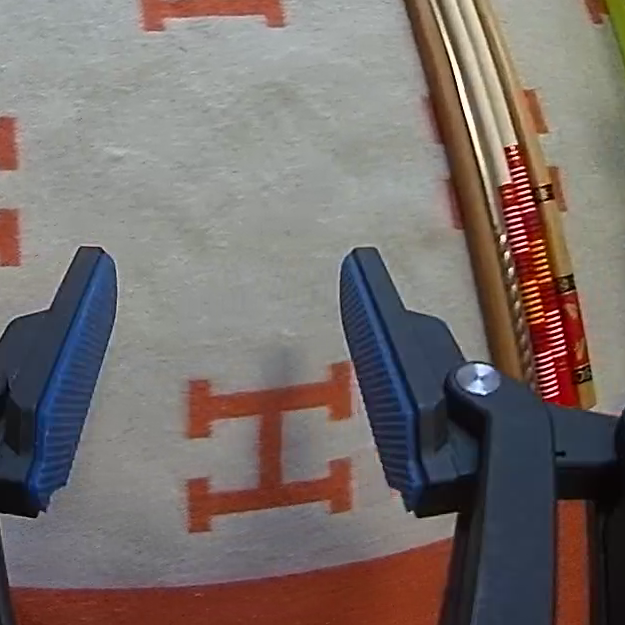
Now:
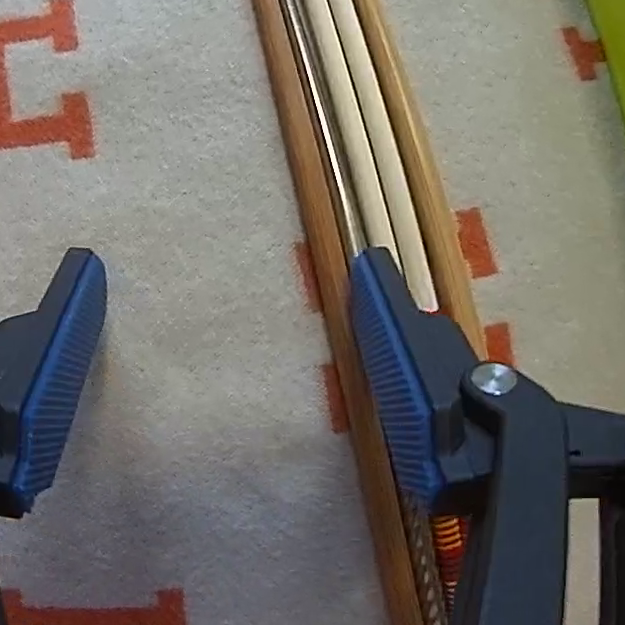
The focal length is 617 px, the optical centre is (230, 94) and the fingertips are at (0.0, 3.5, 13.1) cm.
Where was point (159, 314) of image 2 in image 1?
[337, 134]
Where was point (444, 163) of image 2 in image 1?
[513, 59]
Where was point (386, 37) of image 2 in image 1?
out of view
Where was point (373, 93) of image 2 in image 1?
[471, 11]
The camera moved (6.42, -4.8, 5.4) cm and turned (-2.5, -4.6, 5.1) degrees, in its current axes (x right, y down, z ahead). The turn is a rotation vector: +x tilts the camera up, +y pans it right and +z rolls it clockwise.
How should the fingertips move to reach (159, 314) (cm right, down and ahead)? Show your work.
In image 1: (337, 134)
Lens distortion: small
With the camera's turn undone = (337, 134) rotated by (2.5, 4.6, -5.1) degrees = (391, 95)
Disparity in x = 391 - 159 = 232 px
Pixels from centre = 391 - 230 = 161 px
Depth = (focal length * move right - pixels from centre * move ahead) / disparity = (617 * 6.42 - 161 * 5.4) / 232 = (3961.14 - 869.4) / 232 = 3091.74 / 232 = 13.3 cm
Right of the camera ≈ -1.6 cm
Down from the camera ≈ 5.0 cm
Offset = (right, down, depth) - fingertips = (-1.6, 5.0, 13.3) - (0.0, 3.5, 13.1) = (-1.6, 1.5, 0.2) cm
Between the fingers? maybe
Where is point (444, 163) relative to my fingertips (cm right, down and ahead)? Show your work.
In image 1: (513, 59)
Lens distortion: large, but it mostly cancels out here
With the camera's turn undone = (513, 59) rotated by (2.5, 4.6, -5.1) degrees = (571, 1)
Disparity in y = 1 - 163 = -162 px
Pixels from centre = 1 - 94 = -93 px
Depth = (focal length * move down - pixels from centre * move ahead) / disparity = (617 * (-4.8) - (-93) * 5.4) / (-162) = (-2961.6 - (-502.2)) / (-162) = -2459.4 / (-162) = 15.2 cm
Right of the camera ≈ 5.5 cm
Down from the camera ≈ 1.8 cm
Offset = (right, down, depth) - fingertips = (5.5, 1.8, 15.2) - (0.0, 3.5, 13.1) = (5.5, -1.7, 2.1) cm
Between the fingers? no
